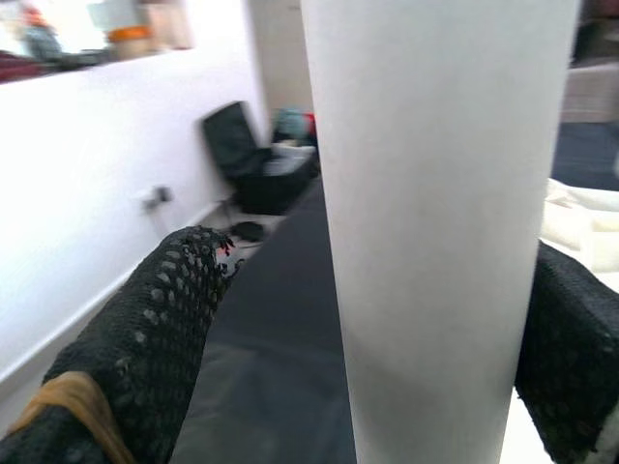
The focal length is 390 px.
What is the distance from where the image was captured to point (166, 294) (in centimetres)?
6.7

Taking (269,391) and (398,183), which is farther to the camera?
(269,391)

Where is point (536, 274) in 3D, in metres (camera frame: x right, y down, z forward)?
(0.041, 0.007, 0.070)

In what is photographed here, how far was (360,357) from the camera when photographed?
0.073 m

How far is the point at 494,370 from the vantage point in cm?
6.5

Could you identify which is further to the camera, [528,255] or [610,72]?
[610,72]

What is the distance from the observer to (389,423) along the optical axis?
0.075m

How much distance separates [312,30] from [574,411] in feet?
0.234

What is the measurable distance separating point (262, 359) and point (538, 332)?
197 millimetres

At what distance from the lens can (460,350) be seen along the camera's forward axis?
6.1 cm

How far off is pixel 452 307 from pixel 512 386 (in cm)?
2.7

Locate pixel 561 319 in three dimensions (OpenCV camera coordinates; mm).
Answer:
(42, 14, 64)

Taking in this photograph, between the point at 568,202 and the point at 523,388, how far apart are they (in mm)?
280

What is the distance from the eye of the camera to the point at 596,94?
884 mm

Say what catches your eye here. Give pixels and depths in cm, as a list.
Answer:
- standing leg (435, 223): 5.4 cm

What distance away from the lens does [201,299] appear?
7.8cm

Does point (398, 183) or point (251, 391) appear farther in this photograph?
point (251, 391)

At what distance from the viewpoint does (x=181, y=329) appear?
0.067 metres
